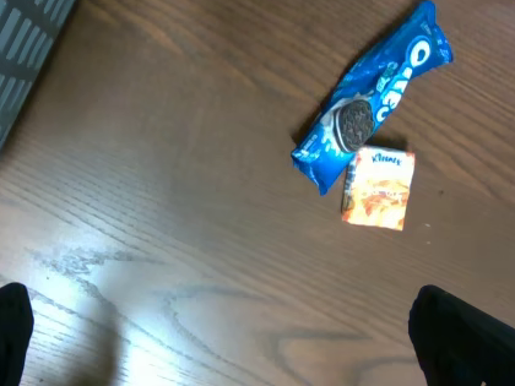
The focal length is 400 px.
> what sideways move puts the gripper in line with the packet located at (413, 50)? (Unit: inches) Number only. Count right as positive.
7
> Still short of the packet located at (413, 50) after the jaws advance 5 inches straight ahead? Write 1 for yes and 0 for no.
1
